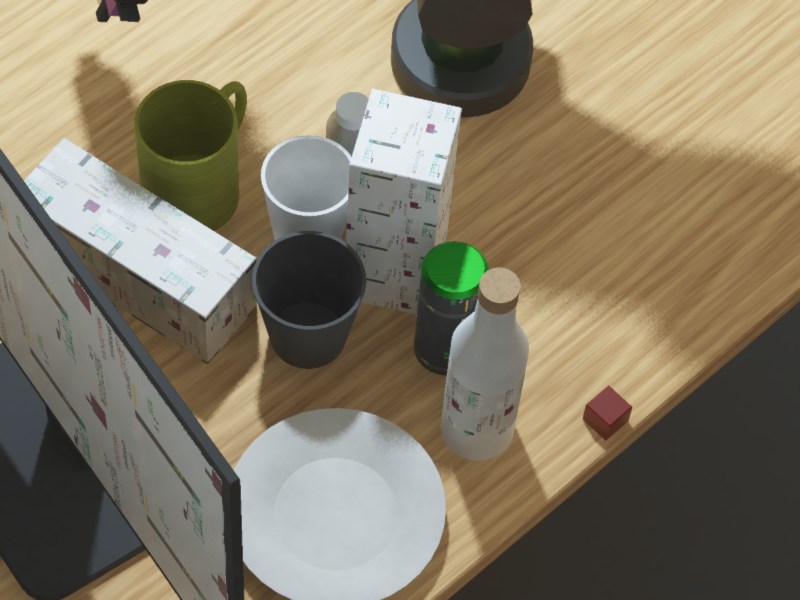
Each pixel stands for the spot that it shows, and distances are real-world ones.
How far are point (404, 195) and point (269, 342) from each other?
0.210 m

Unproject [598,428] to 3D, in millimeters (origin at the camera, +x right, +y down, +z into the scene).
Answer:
(161, 105, 1936)

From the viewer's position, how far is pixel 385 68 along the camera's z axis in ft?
6.944

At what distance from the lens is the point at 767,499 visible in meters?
2.755

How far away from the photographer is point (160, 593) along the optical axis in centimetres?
185.7

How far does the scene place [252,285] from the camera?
74.57 inches

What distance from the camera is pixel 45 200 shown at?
1.939 m

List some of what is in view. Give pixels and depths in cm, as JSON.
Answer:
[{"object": "plate", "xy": [338, 506], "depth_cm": 189.7}, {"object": "mug", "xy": [187, 136], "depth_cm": 203.2}]

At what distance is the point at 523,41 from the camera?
6.872ft

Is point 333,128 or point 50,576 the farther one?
point 333,128

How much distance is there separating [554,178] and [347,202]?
22.6 centimetres

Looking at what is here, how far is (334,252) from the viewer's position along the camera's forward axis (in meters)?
1.930

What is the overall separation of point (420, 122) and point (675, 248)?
30.8cm

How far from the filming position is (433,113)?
1.846 meters

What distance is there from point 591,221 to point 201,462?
660 mm

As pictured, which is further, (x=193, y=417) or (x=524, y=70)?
(x=524, y=70)

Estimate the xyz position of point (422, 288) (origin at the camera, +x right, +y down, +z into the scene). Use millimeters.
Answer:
(18, -9, 1872)

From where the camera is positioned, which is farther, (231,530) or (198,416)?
(198,416)
